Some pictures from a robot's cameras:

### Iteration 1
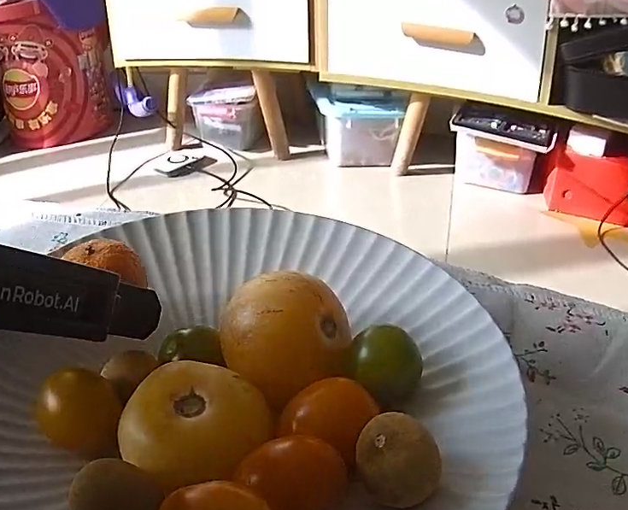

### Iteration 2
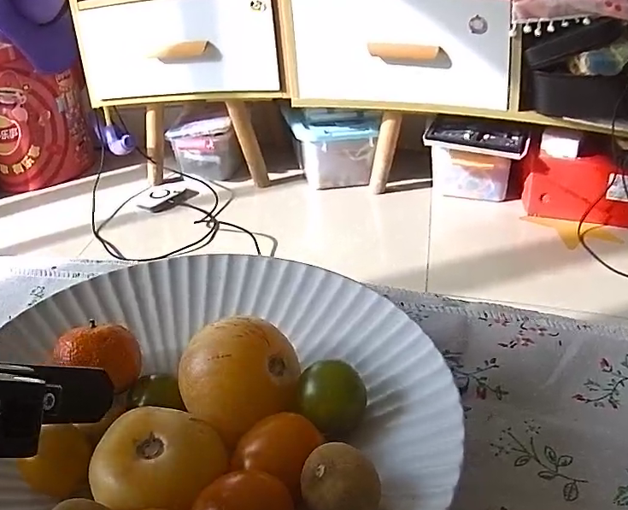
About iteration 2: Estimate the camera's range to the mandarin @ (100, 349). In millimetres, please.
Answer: 240
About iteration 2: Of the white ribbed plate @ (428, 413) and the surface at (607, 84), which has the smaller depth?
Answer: white ribbed plate @ (428, 413)
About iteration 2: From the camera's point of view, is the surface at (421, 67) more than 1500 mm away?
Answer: no
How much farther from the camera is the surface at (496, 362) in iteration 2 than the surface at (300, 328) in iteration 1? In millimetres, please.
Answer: 82
